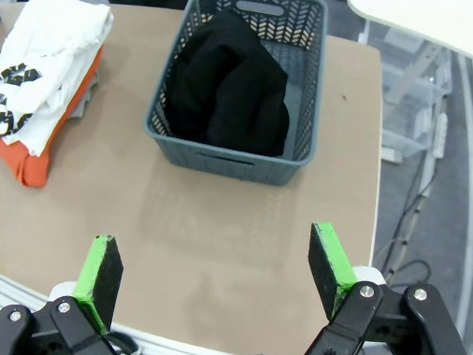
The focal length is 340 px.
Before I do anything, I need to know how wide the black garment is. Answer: 16.4 centimeters
